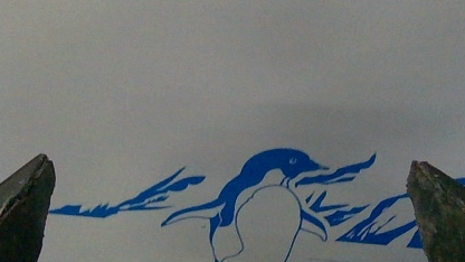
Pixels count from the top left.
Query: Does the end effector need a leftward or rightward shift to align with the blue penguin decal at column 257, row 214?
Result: Right, as far as I can tell.
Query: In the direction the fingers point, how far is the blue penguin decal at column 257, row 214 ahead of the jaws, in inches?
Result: Looks like 5 in.
